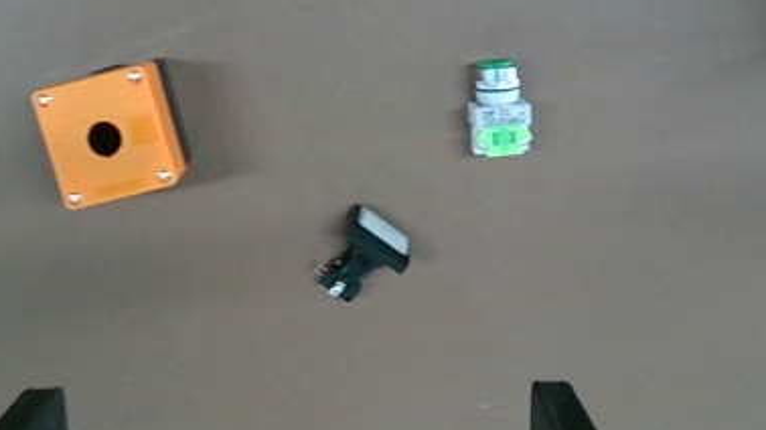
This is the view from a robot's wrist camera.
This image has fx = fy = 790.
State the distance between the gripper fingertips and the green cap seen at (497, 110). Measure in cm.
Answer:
38.3
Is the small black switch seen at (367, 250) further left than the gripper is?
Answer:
no
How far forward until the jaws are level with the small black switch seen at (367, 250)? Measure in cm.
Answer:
36.4
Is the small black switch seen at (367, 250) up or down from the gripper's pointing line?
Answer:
down
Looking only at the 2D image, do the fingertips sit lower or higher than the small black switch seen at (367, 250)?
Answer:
lower
